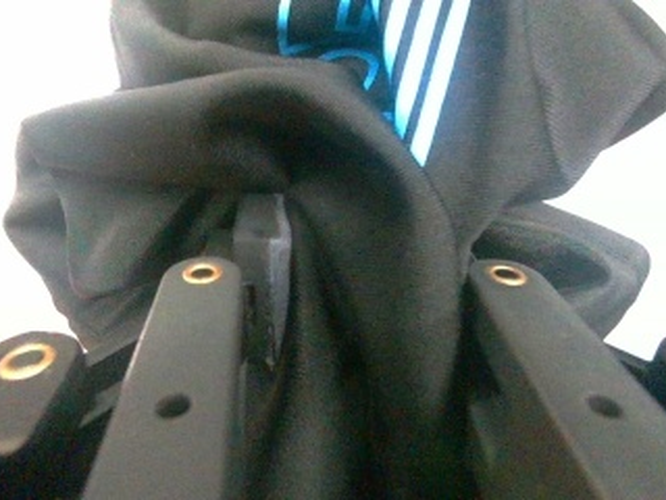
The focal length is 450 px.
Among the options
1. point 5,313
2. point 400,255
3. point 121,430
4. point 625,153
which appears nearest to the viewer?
point 121,430

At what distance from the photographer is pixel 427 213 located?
3.25 inches

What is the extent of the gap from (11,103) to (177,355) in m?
0.294

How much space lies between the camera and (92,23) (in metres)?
0.290

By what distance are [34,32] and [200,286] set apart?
0.305 m

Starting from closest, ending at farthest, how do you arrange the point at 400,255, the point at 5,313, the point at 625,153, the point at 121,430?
the point at 121,430, the point at 400,255, the point at 5,313, the point at 625,153

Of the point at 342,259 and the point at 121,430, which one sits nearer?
the point at 121,430

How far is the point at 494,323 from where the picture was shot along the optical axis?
0.073 meters

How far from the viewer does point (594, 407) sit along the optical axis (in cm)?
5.9

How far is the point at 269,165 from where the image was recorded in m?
0.094

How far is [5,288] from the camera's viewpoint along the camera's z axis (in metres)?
0.248

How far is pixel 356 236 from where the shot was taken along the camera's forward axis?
0.087 metres

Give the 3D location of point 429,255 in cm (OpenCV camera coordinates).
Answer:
(1.7, 0.1, 8.2)

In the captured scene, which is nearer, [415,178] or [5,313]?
[415,178]

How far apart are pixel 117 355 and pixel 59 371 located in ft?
0.043

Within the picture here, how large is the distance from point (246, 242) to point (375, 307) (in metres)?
0.027

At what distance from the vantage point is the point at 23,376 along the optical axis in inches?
2.32

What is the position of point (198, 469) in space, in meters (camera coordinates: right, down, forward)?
(-0.014, 0.023, 0.046)

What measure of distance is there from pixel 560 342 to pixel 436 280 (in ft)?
0.071

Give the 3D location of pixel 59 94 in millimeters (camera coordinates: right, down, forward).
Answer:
(-177, -100, 276)

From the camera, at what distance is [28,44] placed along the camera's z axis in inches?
10.85
